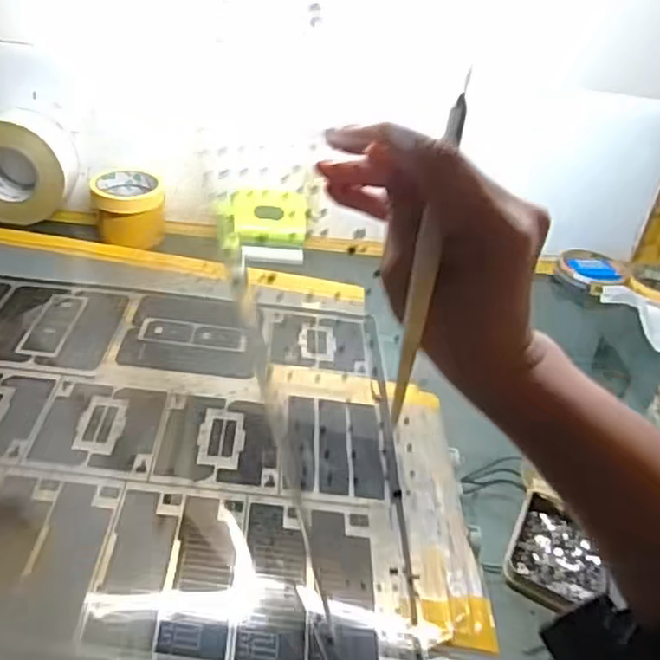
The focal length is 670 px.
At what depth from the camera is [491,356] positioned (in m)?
0.299

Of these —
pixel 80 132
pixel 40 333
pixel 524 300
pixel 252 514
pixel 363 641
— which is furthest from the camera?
pixel 80 132

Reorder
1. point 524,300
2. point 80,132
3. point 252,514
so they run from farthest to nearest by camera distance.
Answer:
point 80,132 → point 252,514 → point 524,300

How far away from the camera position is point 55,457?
54.7 cm

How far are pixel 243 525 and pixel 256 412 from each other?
0.120 m

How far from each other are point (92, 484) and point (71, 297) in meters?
0.271

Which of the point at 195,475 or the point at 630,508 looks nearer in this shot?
the point at 630,508

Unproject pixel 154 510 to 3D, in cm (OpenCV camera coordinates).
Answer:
(-13.8, 13.6, 52.1)

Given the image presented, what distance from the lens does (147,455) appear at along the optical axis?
1.848ft

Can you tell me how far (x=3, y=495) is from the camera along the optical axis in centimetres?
51.1

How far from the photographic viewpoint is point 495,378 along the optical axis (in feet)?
0.999

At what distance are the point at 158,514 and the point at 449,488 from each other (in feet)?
0.786

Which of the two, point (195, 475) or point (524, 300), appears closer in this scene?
point (524, 300)

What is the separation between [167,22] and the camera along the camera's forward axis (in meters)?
1.006

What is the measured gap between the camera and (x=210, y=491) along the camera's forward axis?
0.544 m

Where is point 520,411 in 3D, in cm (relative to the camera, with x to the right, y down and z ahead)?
(7.9, 3.3, 30.5)

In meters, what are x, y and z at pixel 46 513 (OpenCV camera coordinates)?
(-0.217, 0.136, 0.505)

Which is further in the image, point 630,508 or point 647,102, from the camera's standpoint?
point 647,102

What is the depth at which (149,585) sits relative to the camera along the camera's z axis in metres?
0.473

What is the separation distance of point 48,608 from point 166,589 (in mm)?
77

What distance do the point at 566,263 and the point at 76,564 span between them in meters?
0.733

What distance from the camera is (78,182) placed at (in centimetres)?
87.8

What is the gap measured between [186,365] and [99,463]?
0.136 metres
